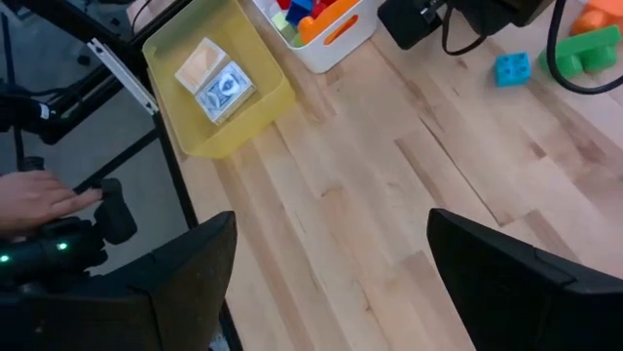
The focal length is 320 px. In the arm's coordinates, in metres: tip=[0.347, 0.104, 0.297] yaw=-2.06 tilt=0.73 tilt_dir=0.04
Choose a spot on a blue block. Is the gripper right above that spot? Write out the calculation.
Blue block: pixel (513, 72)
Where the gripper would land: (424, 247)
Offset right in the picture: about 0.118 m
Offset up in the picture: about 0.198 m
Picture right, in the arm's axes = (cos(yaw), sin(yaw)) = (cos(-2.06), sin(-2.06)) = (-0.470, -0.883)
Picture up, in the arm's axes = (-sin(yaw), cos(yaw)) = (0.883, -0.470)
Move = offset right * picture right + offset up * picture up = 0.118 * (-0.470, -0.883) + 0.198 * (0.883, -0.470) = (0.119, -0.197) m
New position = tip + move = (0.347, 0.104) + (0.119, -0.197) = (0.466, -0.093) m
Length of the move = sqrt(0.119^2 + (-0.197)^2) = 0.230 m
Lined up (within 0.02 m)? 0.230 >= 0.02, so no
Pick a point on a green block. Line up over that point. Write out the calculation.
Green block: pixel (587, 50)
Where the gripper would land: (424, 247)
Offset right in the picture: about 0.187 m
Offset up in the picture: about 0.204 m
Picture right, in the arm's axes = (cos(yaw), sin(yaw)) = (cos(-2.06), sin(-2.06)) = (-0.470, -0.883)
Picture up, in the arm's axes = (-sin(yaw), cos(yaw)) = (0.883, -0.470)
Move = offset right * picture right + offset up * picture up = 0.187 * (-0.470, -0.883) + 0.204 * (0.883, -0.470) = (0.092, -0.261) m
New position = tip + move = (0.347, 0.104) + (0.092, -0.261) = (0.439, -0.157) m
Length of the move = sqrt(0.092^2 + (-0.261)^2) = 0.277 m
Lined up before moving (within 0.02 m)? 0.277 >= 0.02, so no
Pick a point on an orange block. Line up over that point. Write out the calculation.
Orange block: pixel (602, 15)
Where the gripper would land: (424, 247)
Offset right in the picture: about 0.206 m
Offset up in the picture: about 0.243 m
Picture right, in the arm's axes = (cos(yaw), sin(yaw)) = (cos(-2.06), sin(-2.06)) = (-0.470, -0.883)
Picture up, in the arm's axes = (-sin(yaw), cos(yaw)) = (0.883, -0.470)
Move = offset right * picture right + offset up * picture up = 0.206 * (-0.470, -0.883) + 0.243 * (0.883, -0.470) = (0.118, -0.296) m
New position = tip + move = (0.347, 0.104) + (0.118, -0.296) = (0.465, -0.192) m
Length of the move = sqrt(0.118^2 + (-0.296)^2) = 0.319 m
Lined up before moving (within 0.02 m)? 0.319 >= 0.02, so no
